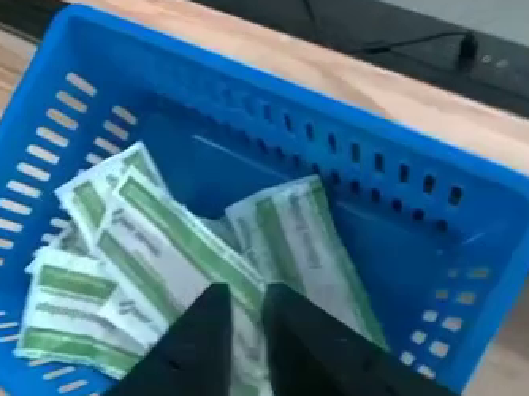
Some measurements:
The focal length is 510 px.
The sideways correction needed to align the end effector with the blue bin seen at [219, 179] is 0.2 inches to the left.
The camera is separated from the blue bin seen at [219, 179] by 7.7 inches.
